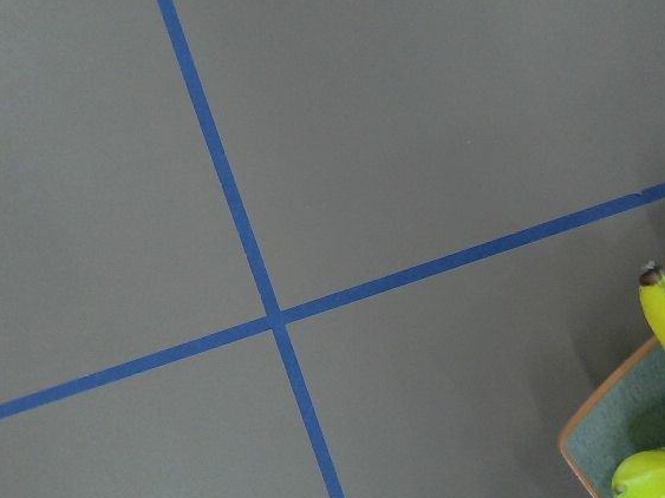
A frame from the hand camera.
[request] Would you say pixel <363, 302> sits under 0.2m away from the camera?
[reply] Nope
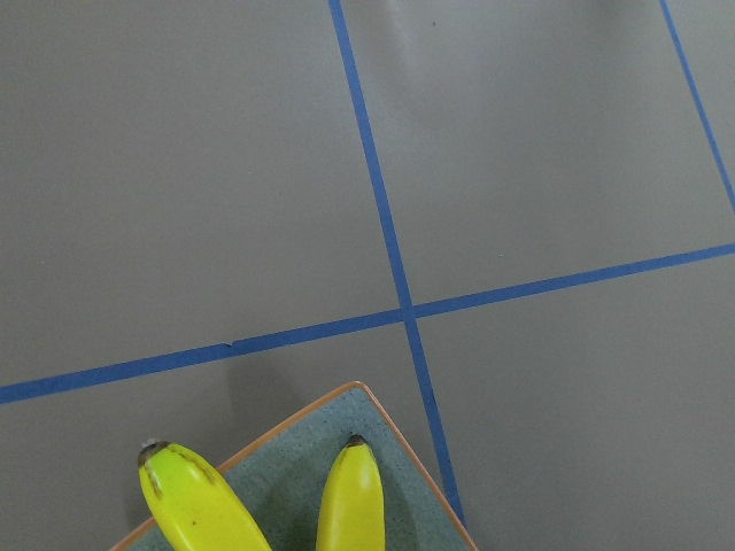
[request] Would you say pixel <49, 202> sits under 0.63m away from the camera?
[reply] Yep
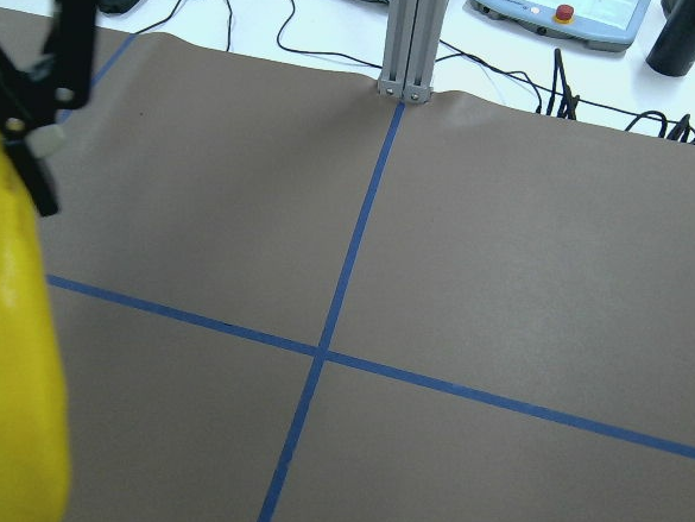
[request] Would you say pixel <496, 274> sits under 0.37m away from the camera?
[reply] Nope
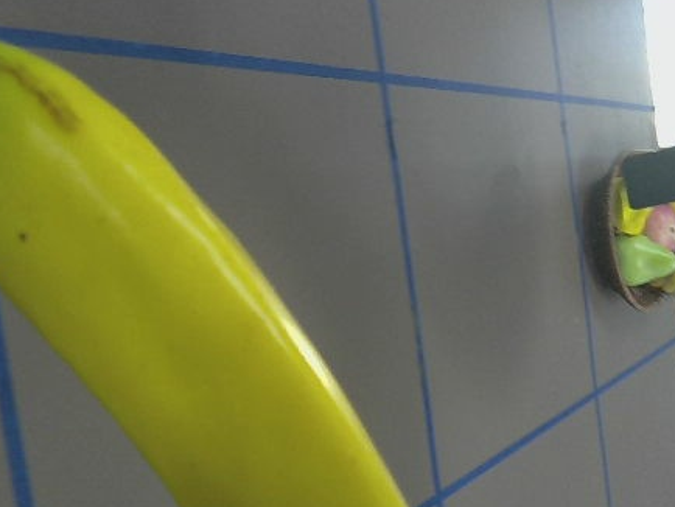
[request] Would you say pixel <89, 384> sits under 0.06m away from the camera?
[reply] Nope
